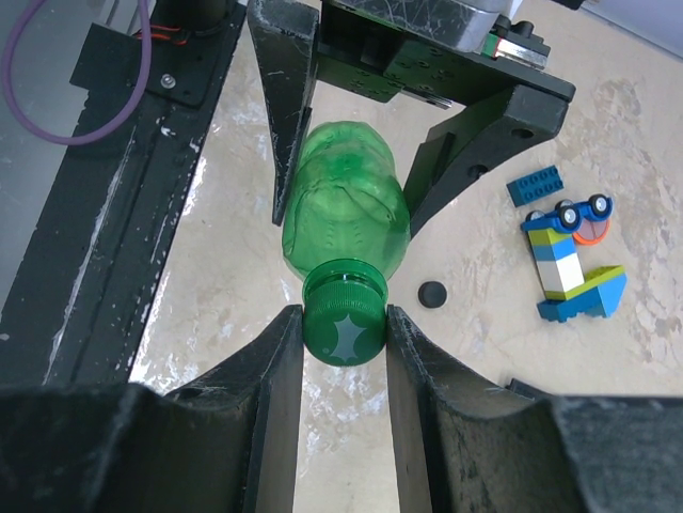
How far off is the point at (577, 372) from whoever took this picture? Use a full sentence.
Seen from the camera, the point at (577, 372) lies at a depth of 50.9 cm.

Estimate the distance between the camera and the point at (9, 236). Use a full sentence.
Along the camera's viewing axis, the point at (9, 236) is 36.2 cm out.

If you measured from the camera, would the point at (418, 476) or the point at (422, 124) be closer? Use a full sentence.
Comparing how far the point at (418, 476) and the point at (422, 124) are from the camera, the nearer is the point at (418, 476).

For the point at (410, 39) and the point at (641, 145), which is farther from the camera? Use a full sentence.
Between the point at (410, 39) and the point at (641, 145), the more distant from the lens is the point at (641, 145).

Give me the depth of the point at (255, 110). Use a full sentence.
The distance from the camera to the point at (255, 110) is 44.1 cm.

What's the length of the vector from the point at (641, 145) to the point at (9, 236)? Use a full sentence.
The actual distance between the point at (641, 145) and the point at (9, 236) is close to 75.4 cm.

